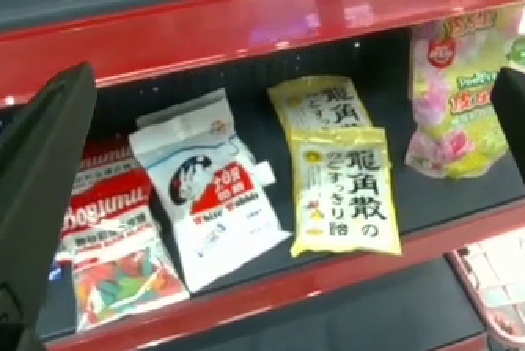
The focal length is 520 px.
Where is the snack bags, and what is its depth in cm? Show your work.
Position in the image: (338, 184)
Edge pixels: (295, 192), (392, 190)
Apparent span = √((392 − 295)² + (192 − 190)²) = 97 px
Physical span ≈ 12.6 cm
Depth = focal length × physical span / apparent span = 520 × 12.6 / 97 = 67.5 cm
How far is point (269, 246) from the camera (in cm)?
63.0
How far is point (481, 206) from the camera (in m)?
0.683
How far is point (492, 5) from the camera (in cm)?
34.4
